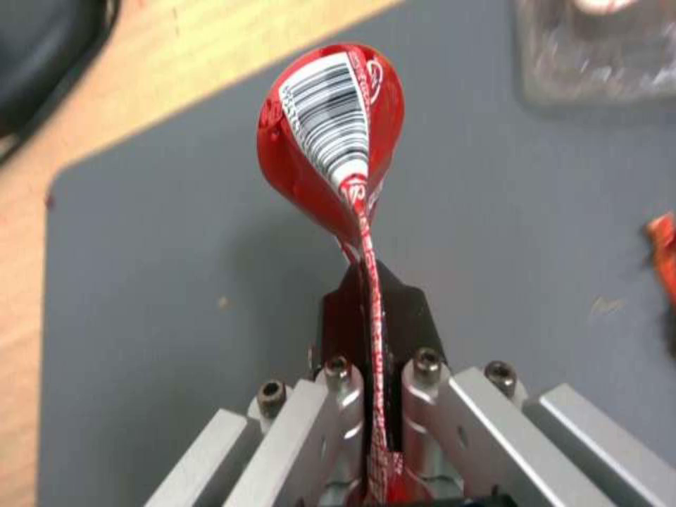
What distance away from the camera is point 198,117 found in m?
0.23

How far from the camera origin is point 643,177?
0.17 m

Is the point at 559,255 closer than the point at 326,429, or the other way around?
the point at 326,429

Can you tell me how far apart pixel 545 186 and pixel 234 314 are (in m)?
0.17

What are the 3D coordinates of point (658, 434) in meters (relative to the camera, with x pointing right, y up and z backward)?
(0.130, -0.054, -0.137)

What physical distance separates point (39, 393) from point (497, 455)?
235mm

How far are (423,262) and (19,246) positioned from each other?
0.26 metres

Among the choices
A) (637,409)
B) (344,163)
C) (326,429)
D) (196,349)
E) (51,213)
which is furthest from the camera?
(51,213)

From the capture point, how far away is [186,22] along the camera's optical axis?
0.886 ft

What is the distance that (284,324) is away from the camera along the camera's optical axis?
17.8 cm

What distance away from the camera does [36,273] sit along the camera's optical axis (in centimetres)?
21.6

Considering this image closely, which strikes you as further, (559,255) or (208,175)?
(208,175)

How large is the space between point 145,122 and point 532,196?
0.25m

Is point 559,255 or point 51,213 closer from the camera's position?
point 559,255

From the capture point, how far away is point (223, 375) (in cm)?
17.5

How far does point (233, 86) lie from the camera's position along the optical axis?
236mm

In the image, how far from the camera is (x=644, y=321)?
151 millimetres

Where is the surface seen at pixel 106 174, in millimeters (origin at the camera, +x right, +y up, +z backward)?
(-158, 42, -233)

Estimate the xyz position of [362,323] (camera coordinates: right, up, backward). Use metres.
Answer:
(0.009, -0.017, -0.113)

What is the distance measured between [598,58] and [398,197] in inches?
4.71

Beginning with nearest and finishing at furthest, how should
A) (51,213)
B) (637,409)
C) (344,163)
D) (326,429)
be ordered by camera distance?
(326,429) < (344,163) < (637,409) < (51,213)

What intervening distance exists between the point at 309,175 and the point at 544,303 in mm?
120

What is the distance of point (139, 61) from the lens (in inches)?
10.31
